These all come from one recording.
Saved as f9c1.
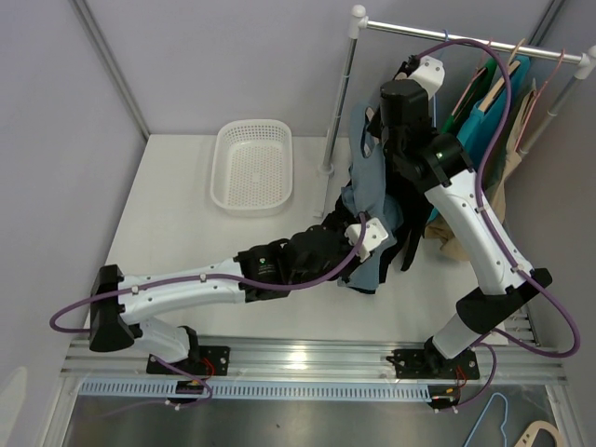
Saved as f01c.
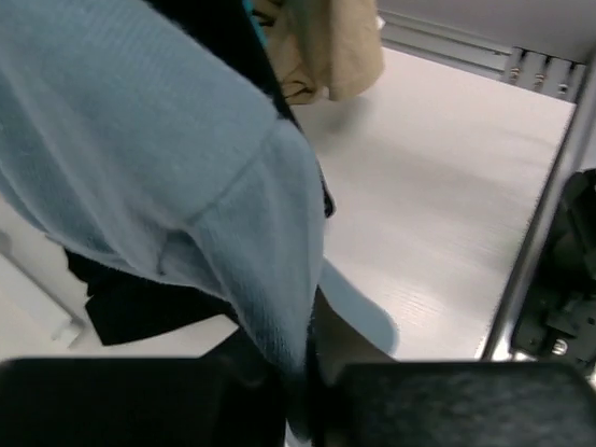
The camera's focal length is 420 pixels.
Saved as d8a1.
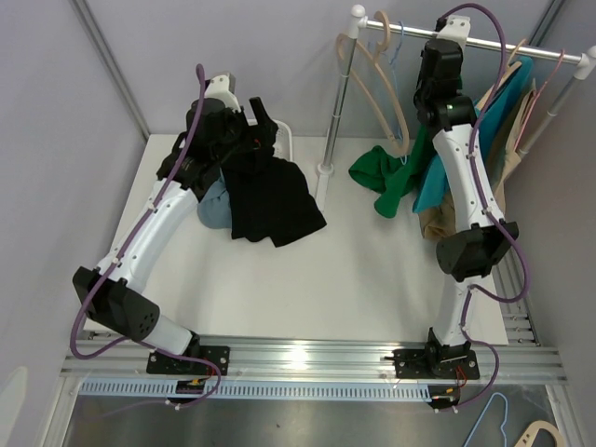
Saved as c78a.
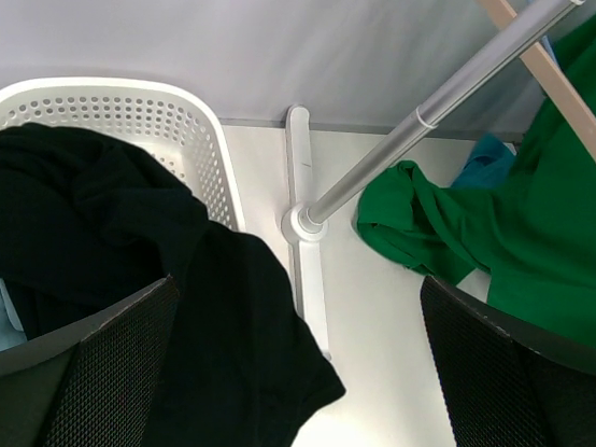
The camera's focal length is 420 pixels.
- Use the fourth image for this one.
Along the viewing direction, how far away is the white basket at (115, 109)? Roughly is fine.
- 492 millimetres.
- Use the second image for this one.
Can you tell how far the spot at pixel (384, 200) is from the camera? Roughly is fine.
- 465 millimetres.
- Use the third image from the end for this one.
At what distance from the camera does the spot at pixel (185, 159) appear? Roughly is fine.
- 80 millimetres.
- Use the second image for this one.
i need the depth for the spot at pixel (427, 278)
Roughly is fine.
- 422 millimetres.
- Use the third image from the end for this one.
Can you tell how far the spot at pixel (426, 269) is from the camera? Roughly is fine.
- 426 millimetres.
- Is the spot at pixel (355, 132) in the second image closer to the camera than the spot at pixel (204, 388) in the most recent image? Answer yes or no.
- No.
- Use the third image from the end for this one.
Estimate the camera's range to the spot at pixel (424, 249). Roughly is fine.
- 436 millimetres.
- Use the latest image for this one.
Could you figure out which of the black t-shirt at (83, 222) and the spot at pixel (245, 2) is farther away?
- The spot at pixel (245, 2).
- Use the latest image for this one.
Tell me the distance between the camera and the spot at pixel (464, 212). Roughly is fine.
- 617 millimetres.
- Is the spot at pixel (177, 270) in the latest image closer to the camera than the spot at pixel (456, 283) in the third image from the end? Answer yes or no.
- Yes.
